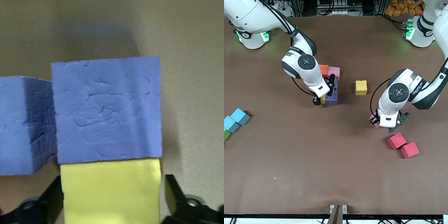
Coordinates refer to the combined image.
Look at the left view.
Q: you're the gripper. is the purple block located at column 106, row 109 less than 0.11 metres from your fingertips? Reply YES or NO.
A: YES
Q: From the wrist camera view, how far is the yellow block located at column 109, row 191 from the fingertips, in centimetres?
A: 6.0 centimetres in a straight line.
